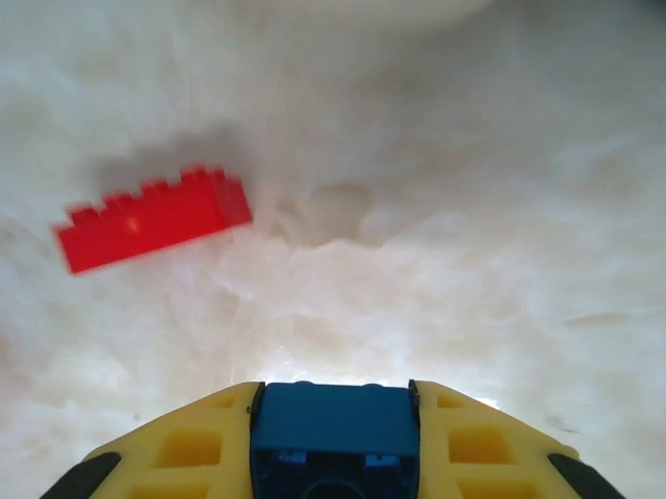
> Which object has the greater depth, the spot at x=321, y=254 or the blue brick @ x=336, y=428?
(A) the spot at x=321, y=254
(B) the blue brick @ x=336, y=428
A
> How far does the camera sit from the spot at x=453, y=329?
(A) 7.9 cm
(B) 16.8 cm
(C) 1.8 cm
(D) 3.8 cm
B
> Depth estimate for the long red brick @ x=154, y=217, please.
(A) 7.6 cm
(B) 4.1 cm
(C) 14.3 cm
(D) 2.2 cm
C
